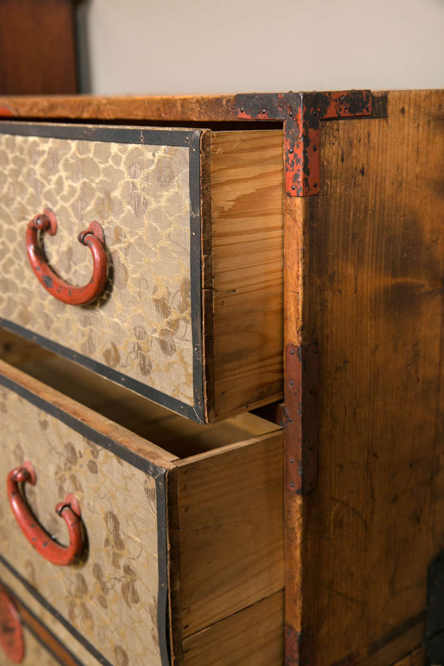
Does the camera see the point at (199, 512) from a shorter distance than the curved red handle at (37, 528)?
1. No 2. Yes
2

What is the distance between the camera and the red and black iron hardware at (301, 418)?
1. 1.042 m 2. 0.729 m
2

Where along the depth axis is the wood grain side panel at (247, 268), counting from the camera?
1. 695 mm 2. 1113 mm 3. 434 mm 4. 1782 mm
1

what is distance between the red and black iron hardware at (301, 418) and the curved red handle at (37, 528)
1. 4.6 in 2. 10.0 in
2

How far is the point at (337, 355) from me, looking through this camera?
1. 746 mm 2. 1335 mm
1

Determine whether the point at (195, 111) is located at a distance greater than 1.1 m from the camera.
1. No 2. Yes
1

